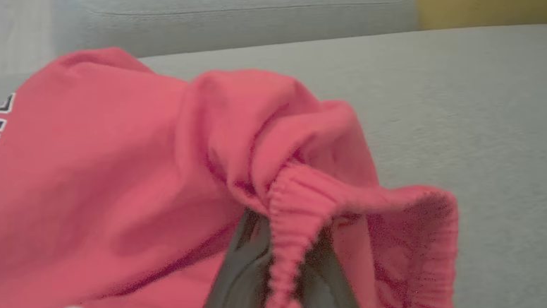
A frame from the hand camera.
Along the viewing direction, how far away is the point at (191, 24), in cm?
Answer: Approximately 44cm.
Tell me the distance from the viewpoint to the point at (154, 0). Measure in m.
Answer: 0.42m or so.
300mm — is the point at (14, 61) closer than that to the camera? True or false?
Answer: False.
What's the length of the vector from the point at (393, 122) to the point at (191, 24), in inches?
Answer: I get 12in.
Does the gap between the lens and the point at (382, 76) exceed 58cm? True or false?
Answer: False.
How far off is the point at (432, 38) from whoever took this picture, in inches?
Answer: Around 15in.
